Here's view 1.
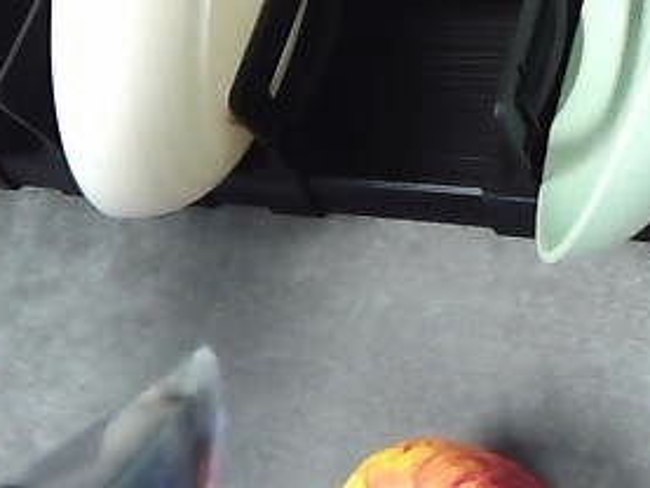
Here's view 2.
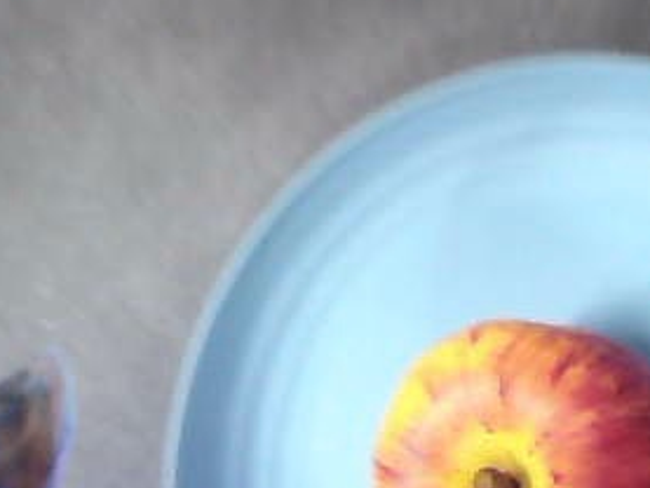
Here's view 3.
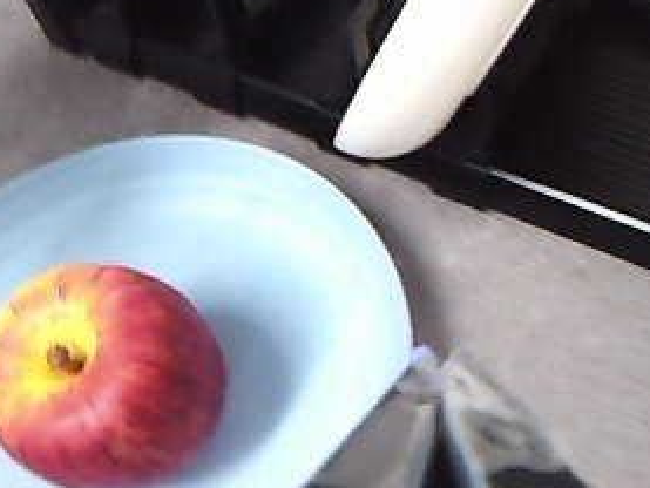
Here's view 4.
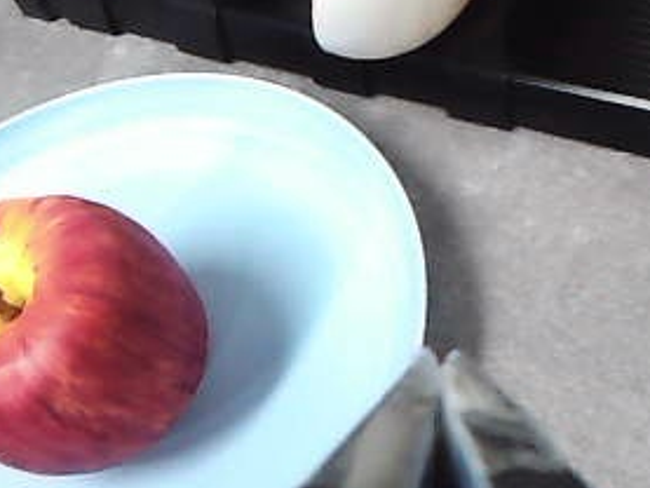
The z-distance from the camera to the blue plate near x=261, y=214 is 34 centimetres.
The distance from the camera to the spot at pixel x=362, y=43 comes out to 28 centimetres.
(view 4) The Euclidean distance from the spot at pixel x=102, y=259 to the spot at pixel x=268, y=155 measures 10 centimetres.
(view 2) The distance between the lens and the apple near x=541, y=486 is 20 centimetres.
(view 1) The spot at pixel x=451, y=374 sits 37 centimetres from the camera.
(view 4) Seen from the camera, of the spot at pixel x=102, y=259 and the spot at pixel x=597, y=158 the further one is the spot at pixel x=597, y=158.
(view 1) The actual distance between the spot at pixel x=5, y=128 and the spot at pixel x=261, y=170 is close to 15 centimetres.
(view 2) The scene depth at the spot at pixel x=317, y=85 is 33 centimetres.
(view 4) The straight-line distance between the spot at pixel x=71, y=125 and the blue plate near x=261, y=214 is 8 centimetres.
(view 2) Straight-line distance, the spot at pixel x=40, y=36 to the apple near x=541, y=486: 25 centimetres.
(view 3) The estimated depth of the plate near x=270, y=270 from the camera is 40 centimetres.
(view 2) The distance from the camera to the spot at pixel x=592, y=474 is 19 centimetres.
